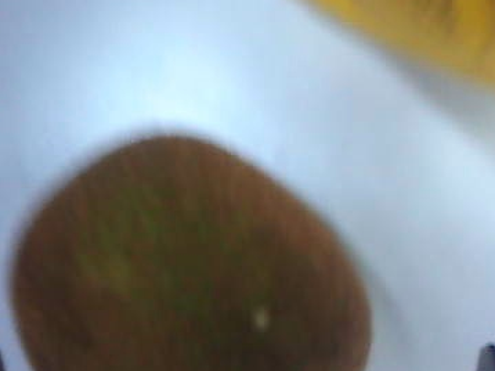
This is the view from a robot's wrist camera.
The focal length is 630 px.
[INFO] the kiwifruit fingertip range: 17 millimetres
